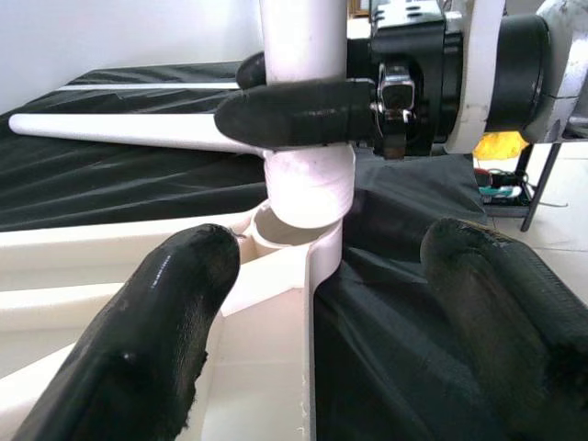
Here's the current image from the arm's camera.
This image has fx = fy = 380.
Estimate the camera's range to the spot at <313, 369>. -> That's 199 mm.
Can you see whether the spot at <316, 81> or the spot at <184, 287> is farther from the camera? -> the spot at <316, 81>
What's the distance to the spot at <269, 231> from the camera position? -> It's 252 mm away.
